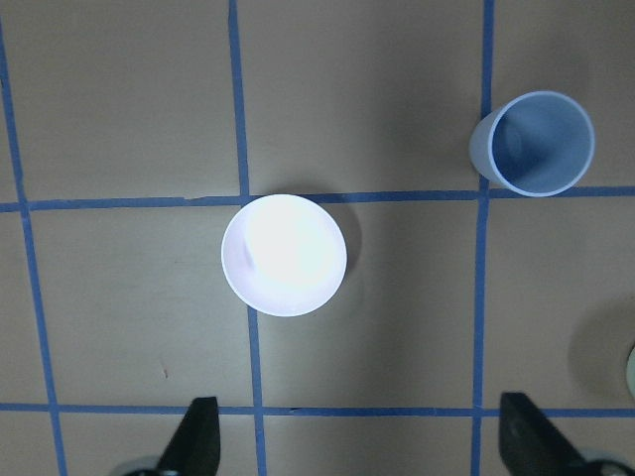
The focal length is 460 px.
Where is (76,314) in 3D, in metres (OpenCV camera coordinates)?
(-0.268, 0.085, 0.502)

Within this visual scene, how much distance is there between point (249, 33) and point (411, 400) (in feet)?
1.348

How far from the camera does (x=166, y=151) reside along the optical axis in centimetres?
46.4

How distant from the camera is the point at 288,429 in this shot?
511 mm

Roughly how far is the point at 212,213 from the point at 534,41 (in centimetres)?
35.1

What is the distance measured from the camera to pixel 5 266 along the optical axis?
496 millimetres

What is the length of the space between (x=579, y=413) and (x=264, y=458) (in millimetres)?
347

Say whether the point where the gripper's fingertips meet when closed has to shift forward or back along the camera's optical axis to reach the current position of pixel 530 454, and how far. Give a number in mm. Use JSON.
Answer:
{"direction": "back", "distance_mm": 37}

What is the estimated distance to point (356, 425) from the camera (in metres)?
0.505

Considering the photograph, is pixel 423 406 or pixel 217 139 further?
pixel 423 406

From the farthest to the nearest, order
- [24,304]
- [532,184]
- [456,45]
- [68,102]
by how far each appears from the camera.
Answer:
[24,304] → [68,102] → [456,45] → [532,184]

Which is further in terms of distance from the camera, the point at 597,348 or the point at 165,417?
the point at 165,417

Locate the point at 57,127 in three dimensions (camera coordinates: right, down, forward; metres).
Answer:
(-0.270, -0.112, 0.466)

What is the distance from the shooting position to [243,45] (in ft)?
1.447

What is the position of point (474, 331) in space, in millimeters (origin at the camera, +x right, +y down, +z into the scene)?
(159, 99, 478)

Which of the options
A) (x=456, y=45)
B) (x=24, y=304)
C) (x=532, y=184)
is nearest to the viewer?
(x=532, y=184)

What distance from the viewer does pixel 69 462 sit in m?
0.535

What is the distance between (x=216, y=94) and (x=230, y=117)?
0.025 meters

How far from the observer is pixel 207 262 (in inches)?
19.02

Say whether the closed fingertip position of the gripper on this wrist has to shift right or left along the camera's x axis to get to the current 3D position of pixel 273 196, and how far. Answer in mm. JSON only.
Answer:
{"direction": "left", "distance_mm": 57}

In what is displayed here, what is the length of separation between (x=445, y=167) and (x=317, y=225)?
140mm

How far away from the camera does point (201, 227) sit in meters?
0.477

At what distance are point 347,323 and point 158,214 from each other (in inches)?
8.99

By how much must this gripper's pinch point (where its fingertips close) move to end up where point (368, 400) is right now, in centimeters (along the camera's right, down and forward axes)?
(3.9, 11.9, 33.8)

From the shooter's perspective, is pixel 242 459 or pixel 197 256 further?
pixel 242 459

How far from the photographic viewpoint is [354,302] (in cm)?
48.1

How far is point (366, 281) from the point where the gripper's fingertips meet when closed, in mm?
317
